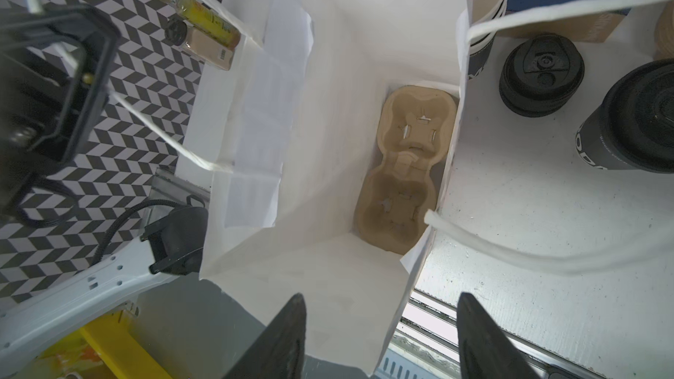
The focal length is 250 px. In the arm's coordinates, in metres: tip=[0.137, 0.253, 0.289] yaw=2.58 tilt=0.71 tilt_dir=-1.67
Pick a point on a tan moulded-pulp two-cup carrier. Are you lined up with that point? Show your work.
Tan moulded-pulp two-cup carrier: pixel (410, 166)
Where the gripper would land if it went straight down: (434, 232)
Error right in the picture ≈ -0.025 m
Error up in the picture ≈ 0.085 m
Picture right, in the arm's axes = (cos(yaw), sin(yaw)) = (cos(2.58), sin(2.58)) = (-0.846, 0.533)
Picture up, in the arm's axes = (-sin(yaw), cos(yaw)) = (-0.533, -0.846)
Move = error right × picture right + error up × picture up = -0.025 × (-0.846, 0.533) + 0.085 × (-0.533, -0.846) = (-0.024, -0.085) m
New position = tip + move = (0.137, 0.253) + (-0.024, -0.085) = (0.113, 0.168) m
Distance to move = √((-0.024)² + (-0.085)²) = 0.088 m
Lined up (within 0.02 m)? 0.088 ≥ 0.02, so no
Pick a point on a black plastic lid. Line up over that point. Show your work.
Black plastic lid: pixel (645, 121)
Where the gripper would land if it went straight down: (434, 232)
Error right in the picture ≈ 0.177 m
Error up in the picture ≈ 0.101 m
Picture right, in the arm's axes = (cos(yaw), sin(yaw)) = (cos(2.58), sin(2.58)) = (-0.846, 0.533)
Picture up, in the arm's axes = (-sin(yaw), cos(yaw)) = (-0.533, -0.846)
Move = error right × picture right + error up × picture up = 0.177 × (-0.846, 0.533) + 0.101 × (-0.533, -0.846) = (-0.204, 0.009) m
New position = tip + move = (0.137, 0.253) + (-0.204, 0.009) = (-0.067, 0.262) m
Distance to move = √((-0.204)² + 0.009²) = 0.204 m
Lined up already (within 0.02 m)? 0.204 ≥ 0.02, so no
